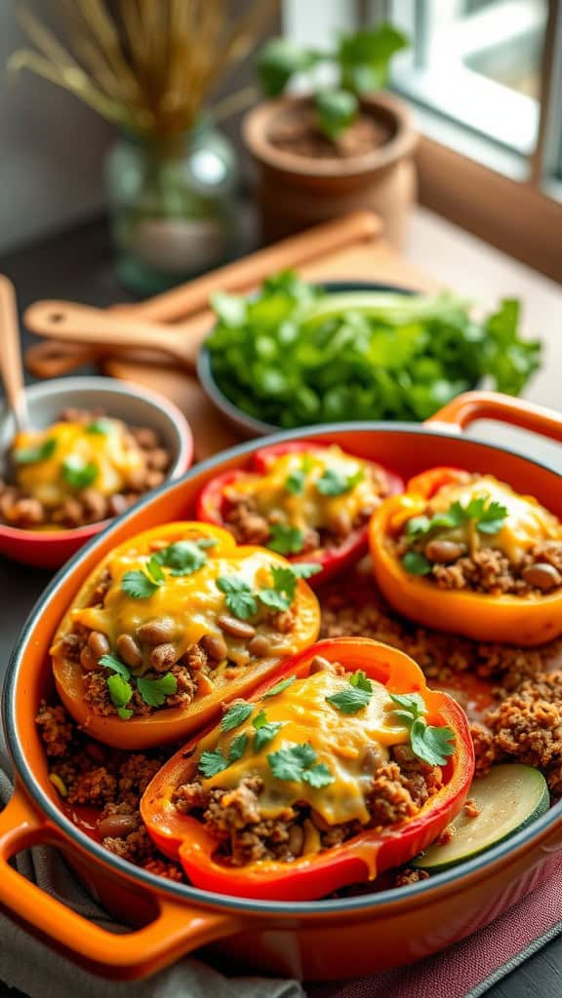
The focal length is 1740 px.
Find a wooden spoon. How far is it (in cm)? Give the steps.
Position in the image: (119, 330)
Endpoints: (25, 317), (201, 342)
Size in pixels = √((201 − 25)² + (342 − 317)²) = 178 px
Real size ≈ 13.2 cm
Depth = focal length × real size / size in pixels = 1740 × 13.2 / 178 = 129.0 cm
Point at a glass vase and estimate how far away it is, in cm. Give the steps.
Position in the image: (171, 208)
Endpoints: (151, 293), (199, 126)
Size in pixels = √((199 − 151)² + (293 − 126)²) = 174 px
Real size ≈ 14.1 cm
Depth = focal length × real size / size in pixels = 1740 × 14.1 / 174 = 141.0 cm
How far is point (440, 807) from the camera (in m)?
0.910
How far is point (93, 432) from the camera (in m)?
1.184
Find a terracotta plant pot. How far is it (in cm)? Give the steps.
Position in the image: (335, 174)
Endpoints: (259, 171), (413, 171)
Size in pixels = 413 − 259 = 154 px
Real size ≈ 12.4 cm
Depth = focal length × real size / size in pixels = 1740 × 12.4 / 154 = 140.1 cm
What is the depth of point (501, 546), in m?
1.018
